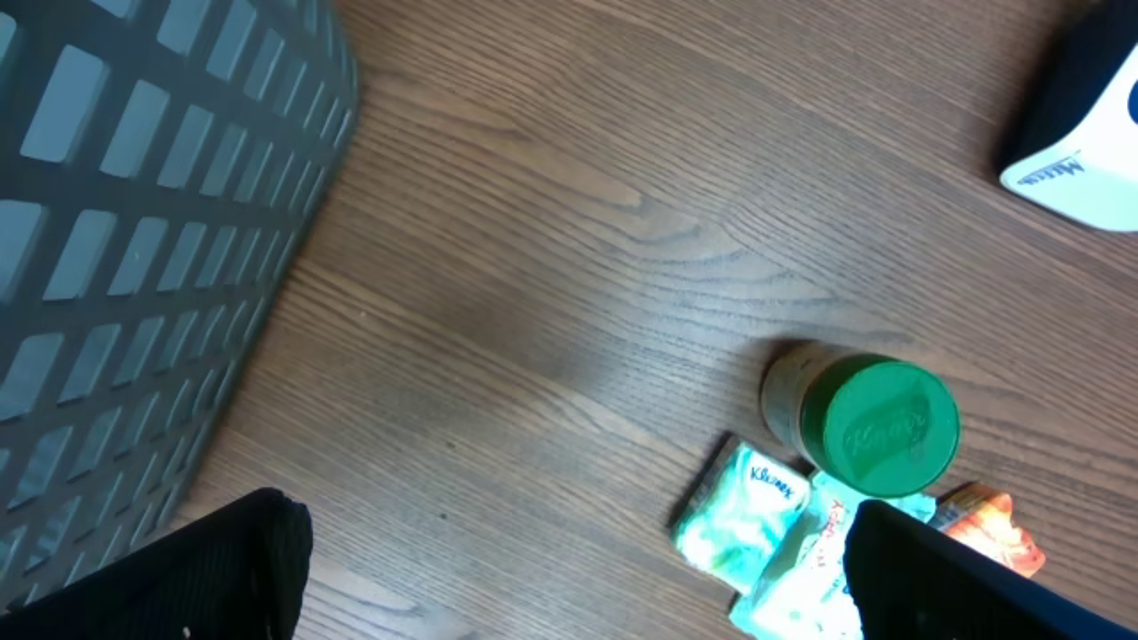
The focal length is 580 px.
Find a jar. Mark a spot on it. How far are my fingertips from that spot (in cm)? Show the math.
Where the fingertips would meet: pixel (565, 525), depth ≈ 9.5 cm
Jar: pixel (856, 406), depth ≈ 26.4 cm
Forward = object depth − fingertip depth = 26.4 − 9.5 = 16.9 cm
Right of the fingertips ≈ 13.2 cm
Down from the fingertips ≈ 0.5 cm
Straight-line distance = √(forward² + right² + down²) = √(16.9² + 13.2² + 0.5²) = 21.4 cm
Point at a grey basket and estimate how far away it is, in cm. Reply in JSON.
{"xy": [180, 98], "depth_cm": 16.2}
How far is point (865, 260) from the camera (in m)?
0.34
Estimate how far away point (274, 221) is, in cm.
26.3
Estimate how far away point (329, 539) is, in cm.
35.0
